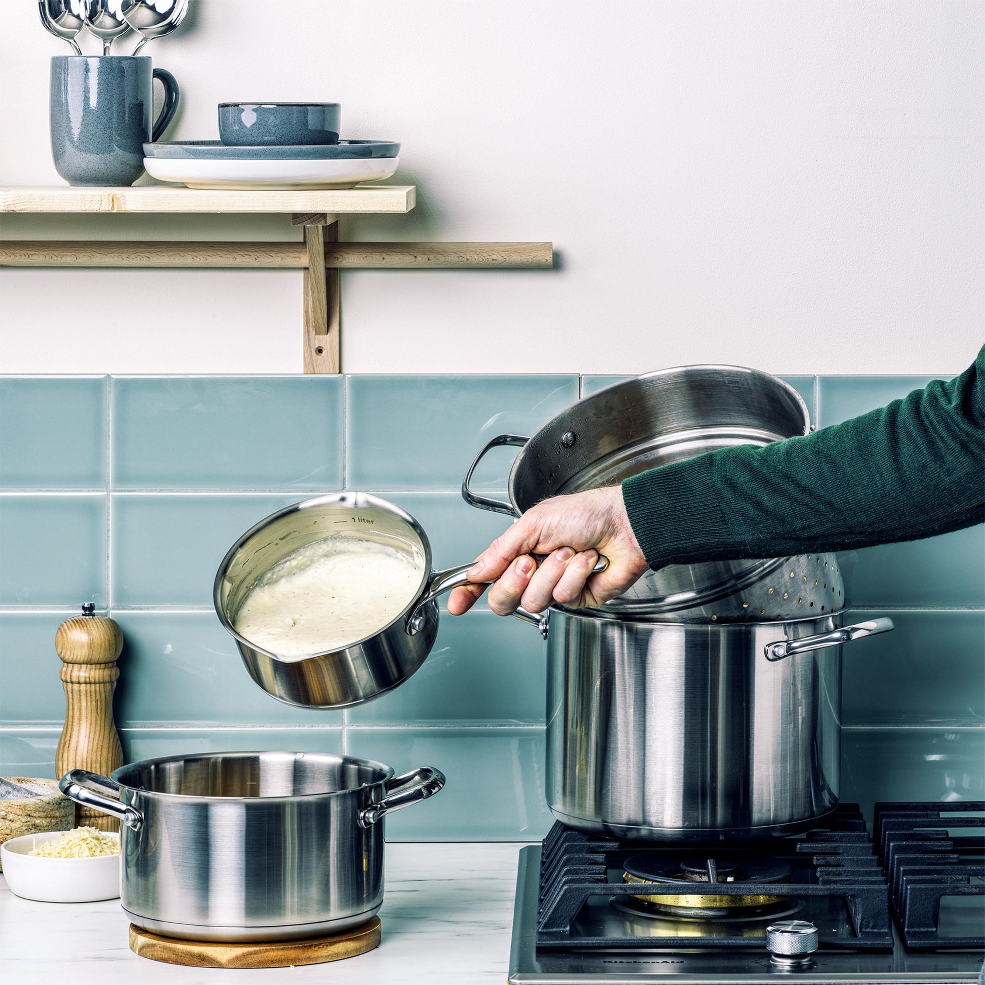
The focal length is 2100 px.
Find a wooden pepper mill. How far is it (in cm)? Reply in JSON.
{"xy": [89, 702], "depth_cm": 189.6}
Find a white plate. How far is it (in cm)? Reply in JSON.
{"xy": [272, 173], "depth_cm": 171.5}
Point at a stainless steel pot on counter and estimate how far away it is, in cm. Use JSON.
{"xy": [251, 841], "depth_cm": 158.7}
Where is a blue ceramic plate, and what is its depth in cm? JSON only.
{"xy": [272, 152], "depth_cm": 171.1}
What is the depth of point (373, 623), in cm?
165.1
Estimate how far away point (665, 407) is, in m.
1.790
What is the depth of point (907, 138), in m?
1.910
